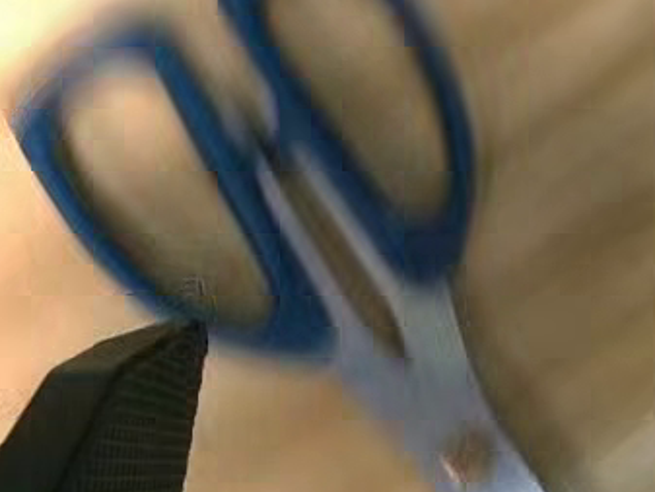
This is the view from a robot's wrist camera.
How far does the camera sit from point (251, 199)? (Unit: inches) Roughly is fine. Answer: Approx. 6 inches.
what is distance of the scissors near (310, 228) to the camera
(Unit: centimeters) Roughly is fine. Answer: Approx. 16 centimeters.
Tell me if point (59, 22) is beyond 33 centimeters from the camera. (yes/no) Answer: No.
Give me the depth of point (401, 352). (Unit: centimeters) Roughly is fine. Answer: Approx. 15 centimeters.
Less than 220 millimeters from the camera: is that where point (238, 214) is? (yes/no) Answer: Yes.
